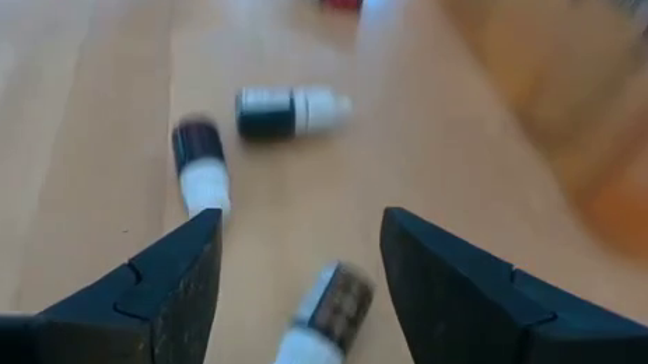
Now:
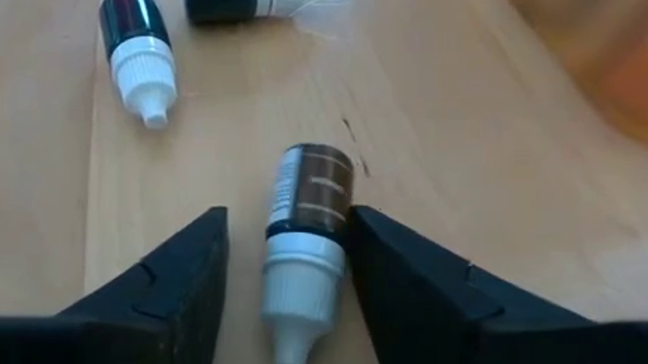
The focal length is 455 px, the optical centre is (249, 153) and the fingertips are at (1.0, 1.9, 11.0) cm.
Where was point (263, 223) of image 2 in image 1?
[289, 312]
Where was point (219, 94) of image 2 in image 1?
[264, 203]
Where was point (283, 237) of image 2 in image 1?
[301, 331]
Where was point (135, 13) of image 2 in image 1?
[200, 143]
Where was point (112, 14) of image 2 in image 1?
[183, 142]
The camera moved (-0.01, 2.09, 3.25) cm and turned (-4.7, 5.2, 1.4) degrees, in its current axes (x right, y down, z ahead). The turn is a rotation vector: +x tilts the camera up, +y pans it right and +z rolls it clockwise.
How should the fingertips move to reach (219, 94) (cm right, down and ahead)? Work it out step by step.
In image 1: (264, 203)
Lens distortion: small
With the camera's turn undone = (264, 203) rotated by (4.7, -5.2, -1.4) degrees = (223, 166)
Parallax in y = 166 - 94 = 72 px
Pixels from centre = 166 - 153 = 13 px
Depth = (focal length · move down - pixels from centre · move ahead) / parallax = (455 · 2.09 - 13 · 3.25) / 72 = (950.95 - 42.25) / 72 = 908.7 / 72 = 12.6 cm
Right of the camera = (x - centre x) · depth / focal length = (219 - 249) · 12.6 / 455 = -0.8 cm
Down from the camera = (y - centre y) · depth / focal length = (94 - 153) · 12.6 / 455 = -1.6 cm
Offset = (right, down, depth) - fingertips = (-0.8, -1.6, 12.6) - (1.0, 1.9, 11.0) = (-1.8, -3.5, 1.6) cm
Between the fingers? no
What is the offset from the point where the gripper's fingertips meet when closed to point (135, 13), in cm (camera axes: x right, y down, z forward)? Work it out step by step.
In image 1: (200, 143)
Lens distortion: small
With the camera's turn undone = (200, 143) rotated by (4.7, -5.2, -1.4) degrees = (157, 107)
Parallax in y = 107 - 13 = 94 px
Pixels from centre = 107 - 153 = -46 px
Depth = (focal length · move down - pixels from centre · move ahead) / parallax = (455 · 2.09 - (-46) · 3.25) / 94 = (950.95 - (-149.5)) / 94 = 1100.45 / 94 = 11.7 cm
Right of the camera = (x - centre x) · depth / focal length = (135 - 249) · 11.7 / 455 = -2.9 cm
Down from the camera = (y - centre y) · depth / focal length = (13 - 153) · 11.7 / 455 = -3.6 cm
Offset = (right, down, depth) - fingertips = (-2.9, -3.6, 11.7) - (1.0, 1.9, 11.0) = (-3.9, -5.5, 0.7) cm
Between the fingers? no
